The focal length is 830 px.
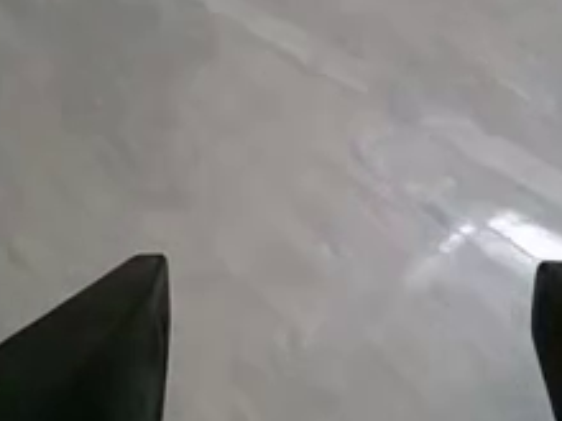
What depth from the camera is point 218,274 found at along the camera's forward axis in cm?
27.0

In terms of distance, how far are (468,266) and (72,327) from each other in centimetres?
18.0

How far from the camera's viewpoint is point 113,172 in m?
0.296

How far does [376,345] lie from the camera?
24.6cm

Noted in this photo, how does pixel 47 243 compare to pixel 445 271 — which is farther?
pixel 47 243

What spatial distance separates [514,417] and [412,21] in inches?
5.28

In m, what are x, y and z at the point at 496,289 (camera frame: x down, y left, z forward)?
(0.022, -0.062, 0.241)

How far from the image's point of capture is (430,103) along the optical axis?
26.9cm

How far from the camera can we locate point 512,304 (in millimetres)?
238

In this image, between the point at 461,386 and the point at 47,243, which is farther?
the point at 47,243

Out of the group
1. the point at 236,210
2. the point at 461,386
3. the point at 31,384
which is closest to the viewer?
the point at 31,384

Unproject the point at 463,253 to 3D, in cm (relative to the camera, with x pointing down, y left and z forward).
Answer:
(1.3, -5.4, 24.7)

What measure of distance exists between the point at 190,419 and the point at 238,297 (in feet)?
0.130

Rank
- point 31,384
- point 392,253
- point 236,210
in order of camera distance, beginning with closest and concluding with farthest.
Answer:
point 31,384, point 392,253, point 236,210

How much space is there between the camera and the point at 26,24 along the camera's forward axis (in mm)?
338

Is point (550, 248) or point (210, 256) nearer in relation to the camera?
point (550, 248)

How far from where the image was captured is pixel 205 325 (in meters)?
0.264

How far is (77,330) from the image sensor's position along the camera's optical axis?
8.2 cm

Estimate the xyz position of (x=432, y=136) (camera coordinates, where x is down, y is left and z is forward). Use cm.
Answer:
(-2.4, -4.9, 26.5)

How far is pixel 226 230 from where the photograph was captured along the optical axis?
0.275m

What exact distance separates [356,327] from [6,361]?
18.2 centimetres

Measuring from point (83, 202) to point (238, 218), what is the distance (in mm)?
61

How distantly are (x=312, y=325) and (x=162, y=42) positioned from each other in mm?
128
